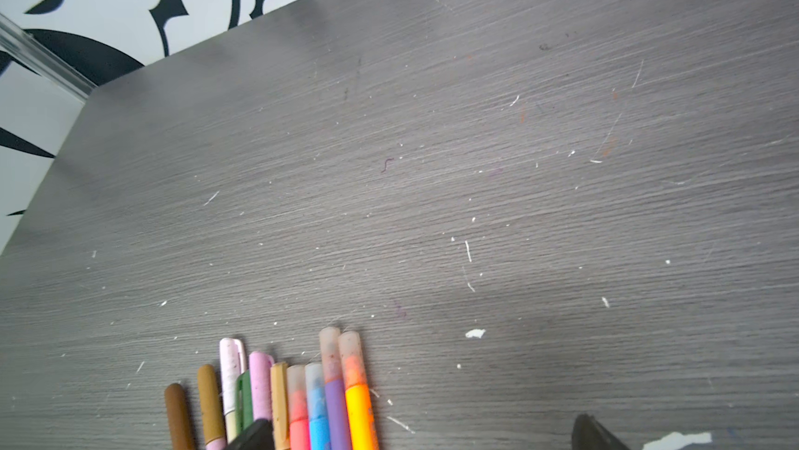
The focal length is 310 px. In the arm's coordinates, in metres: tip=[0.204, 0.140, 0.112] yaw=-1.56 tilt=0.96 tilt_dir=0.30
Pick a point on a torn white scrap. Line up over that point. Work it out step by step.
Torn white scrap: at (676, 444)
Going straight down, the gripper lands at: (492, 420)
Offset right in the image ≈ 0.091 m
Offset up in the image ≈ -0.010 m
Image right, in the arm's axes = (cos(yaw), sin(yaw)) = (cos(-1.56), sin(-1.56)) = (0.011, -1.000)
Image up, in the arm's axes = (-sin(yaw), cos(yaw)) = (1.000, 0.011)
Move = offset right × image right + offset up × image up = 0.091 × (0.011, -1.000) + (-0.010) × (1.000, 0.011) = (-0.009, -0.091) m
Target = tip + move = (0.204, 0.140) + (-0.009, -0.091) = (0.195, 0.049) m
Distance to move = √((-0.009)² + (-0.091)²) = 0.091 m
Lined up before moving (within 0.02 m)? 0.091 ≥ 0.02, so no
